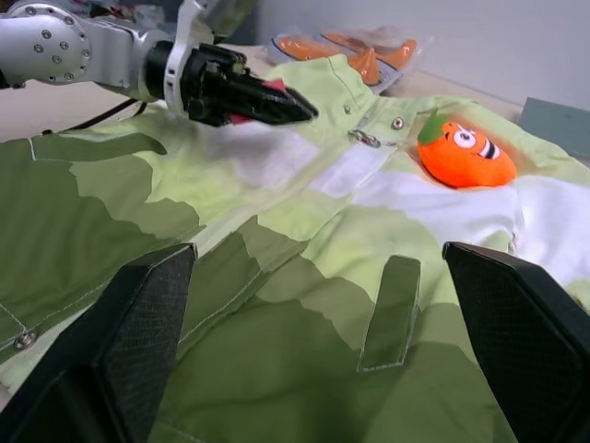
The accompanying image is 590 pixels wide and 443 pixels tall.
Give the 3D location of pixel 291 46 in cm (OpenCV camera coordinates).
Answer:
(0.2, -30.5, 63.5)

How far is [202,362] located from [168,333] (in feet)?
0.329

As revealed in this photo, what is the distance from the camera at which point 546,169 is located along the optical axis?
355 millimetres

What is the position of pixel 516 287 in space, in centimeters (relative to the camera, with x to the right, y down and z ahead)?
(4.4, 1.3, 7.1)

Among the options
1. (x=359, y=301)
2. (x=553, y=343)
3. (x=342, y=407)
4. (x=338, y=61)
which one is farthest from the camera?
(x=338, y=61)

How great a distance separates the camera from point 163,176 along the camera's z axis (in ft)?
0.983

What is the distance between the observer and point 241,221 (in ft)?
0.872

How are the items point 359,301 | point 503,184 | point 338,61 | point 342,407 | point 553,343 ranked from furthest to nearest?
point 338,61 > point 503,184 > point 359,301 > point 342,407 > point 553,343

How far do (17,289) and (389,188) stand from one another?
27.1cm

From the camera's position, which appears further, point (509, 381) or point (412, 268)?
point (412, 268)

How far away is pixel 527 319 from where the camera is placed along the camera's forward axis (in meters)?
0.067

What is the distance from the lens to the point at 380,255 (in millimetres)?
247

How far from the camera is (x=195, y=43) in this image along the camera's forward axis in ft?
0.895

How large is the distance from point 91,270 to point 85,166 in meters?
0.106

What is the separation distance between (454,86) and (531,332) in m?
0.741

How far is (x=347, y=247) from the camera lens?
0.827 feet

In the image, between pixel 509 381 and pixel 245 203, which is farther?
pixel 245 203

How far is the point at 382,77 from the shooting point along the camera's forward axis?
580 mm

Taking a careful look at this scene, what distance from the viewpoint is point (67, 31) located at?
25.4 centimetres

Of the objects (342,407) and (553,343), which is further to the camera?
(342,407)

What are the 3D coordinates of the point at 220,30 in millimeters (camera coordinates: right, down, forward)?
(-55, -148, 283)

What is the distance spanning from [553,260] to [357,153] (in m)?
0.191

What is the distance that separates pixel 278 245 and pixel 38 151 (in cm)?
19.2
